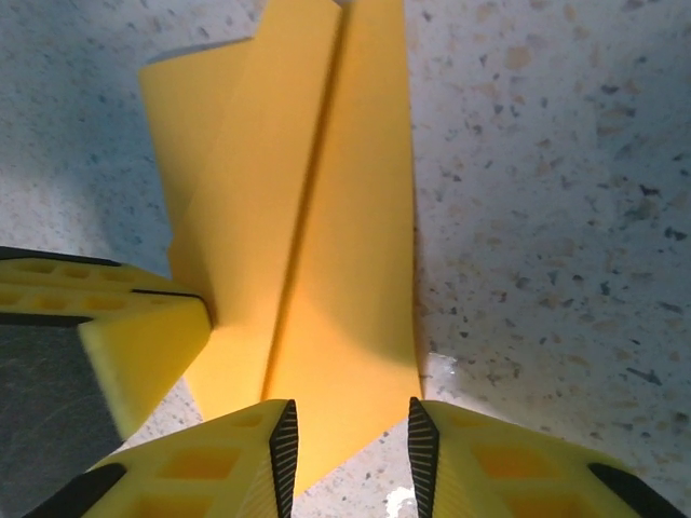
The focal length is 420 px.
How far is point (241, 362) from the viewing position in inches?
5.53

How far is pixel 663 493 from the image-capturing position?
0.081 m

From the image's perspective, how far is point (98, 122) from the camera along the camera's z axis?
162mm

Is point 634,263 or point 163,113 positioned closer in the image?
point 634,263

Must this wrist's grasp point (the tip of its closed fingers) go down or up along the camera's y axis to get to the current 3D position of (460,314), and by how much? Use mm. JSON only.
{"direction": "up", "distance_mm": 23}

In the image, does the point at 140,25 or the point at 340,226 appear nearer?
the point at 340,226

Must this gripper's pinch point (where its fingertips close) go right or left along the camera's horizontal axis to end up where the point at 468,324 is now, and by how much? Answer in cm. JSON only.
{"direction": "right", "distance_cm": 2.6}

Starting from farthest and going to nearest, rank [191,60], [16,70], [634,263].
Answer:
[16,70] → [191,60] → [634,263]

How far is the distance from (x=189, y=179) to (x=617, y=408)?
0.131 m

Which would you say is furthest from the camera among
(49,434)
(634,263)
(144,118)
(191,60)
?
(144,118)

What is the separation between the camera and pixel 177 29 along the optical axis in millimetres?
124

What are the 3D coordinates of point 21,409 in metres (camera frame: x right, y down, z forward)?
(-0.076, 0.034, 0.098)

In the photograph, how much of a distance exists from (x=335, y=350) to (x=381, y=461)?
0.117 ft

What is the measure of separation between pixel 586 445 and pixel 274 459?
64 millimetres

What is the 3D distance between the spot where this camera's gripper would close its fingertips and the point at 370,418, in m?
0.028

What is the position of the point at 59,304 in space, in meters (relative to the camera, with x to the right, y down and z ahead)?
(-0.075, 0.011, 0.110)

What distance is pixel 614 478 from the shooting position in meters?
0.058

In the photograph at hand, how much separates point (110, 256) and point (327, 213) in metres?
0.126

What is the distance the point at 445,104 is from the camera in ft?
0.280

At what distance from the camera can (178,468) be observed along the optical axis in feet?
0.220

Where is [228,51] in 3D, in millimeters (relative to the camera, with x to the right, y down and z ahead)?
(-32, -58, 114)

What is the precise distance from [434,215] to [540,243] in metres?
0.022

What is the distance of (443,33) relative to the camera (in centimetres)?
8.2

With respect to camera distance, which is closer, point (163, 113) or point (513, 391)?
point (513, 391)

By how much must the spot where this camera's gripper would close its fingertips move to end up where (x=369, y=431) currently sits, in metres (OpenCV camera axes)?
(0.005, 0.013, 0.028)

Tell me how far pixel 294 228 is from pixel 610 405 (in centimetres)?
8.2

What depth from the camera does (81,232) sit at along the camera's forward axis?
19.5 cm
